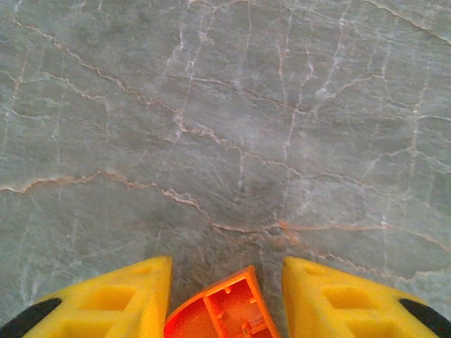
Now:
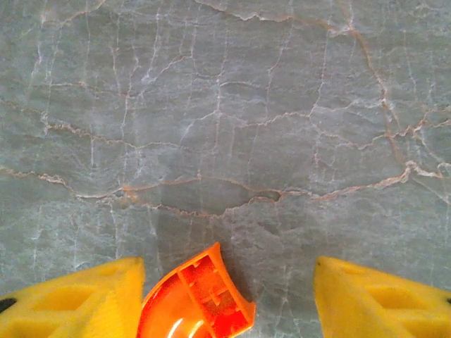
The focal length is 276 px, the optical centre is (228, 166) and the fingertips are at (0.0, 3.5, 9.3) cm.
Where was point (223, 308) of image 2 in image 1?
out of view
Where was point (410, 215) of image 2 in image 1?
out of view
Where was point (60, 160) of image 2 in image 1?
[195, 176]
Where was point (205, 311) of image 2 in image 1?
out of view
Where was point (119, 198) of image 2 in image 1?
[273, 237]
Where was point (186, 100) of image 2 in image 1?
[373, 128]
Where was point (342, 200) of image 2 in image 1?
out of view
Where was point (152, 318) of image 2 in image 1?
out of view
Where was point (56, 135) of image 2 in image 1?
[193, 142]
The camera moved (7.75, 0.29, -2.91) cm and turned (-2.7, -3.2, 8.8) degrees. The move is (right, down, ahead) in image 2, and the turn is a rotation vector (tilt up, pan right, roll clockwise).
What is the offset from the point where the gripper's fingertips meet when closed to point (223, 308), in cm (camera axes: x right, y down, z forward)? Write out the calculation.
In image 1: out of view, so can't triangulate
Estimated depth: about 10.6 cm
Right of the camera = (x - centre x) * depth / focal length = (223 - 228) * 10.6 / 276 = -0.2 cm
Down from the camera = (y - centre y) * depth / focal length = (308 - 166) * 10.6 / 276 = 5.5 cm
Offset = (right, down, depth) - fingertips = (-0.2, 5.5, 10.6) - (0.0, 3.5, 9.3) = (-0.2, 2.0, 1.3) cm
Would the fingertips close on that exact spot? no
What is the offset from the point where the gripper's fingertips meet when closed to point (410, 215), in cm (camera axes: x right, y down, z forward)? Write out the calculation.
In image 1: out of view, so can't triangulate
Estimated depth: about 11.1 cm
Right of the camera = (x - centre x) * depth / focal length = (410 - 228) * 11.1 / 276 = 7.3 cm
Down from the camera = (y - centre y) * depth / focal length = (215 - 166) * 11.1 / 276 = 2.0 cm
Offset = (right, down, depth) - fingertips = (7.3, 2.0, 11.1) - (0.0, 3.5, 9.3) = (7.3, -1.5, 1.8) cm
Would the fingertips close on that exact spot? no
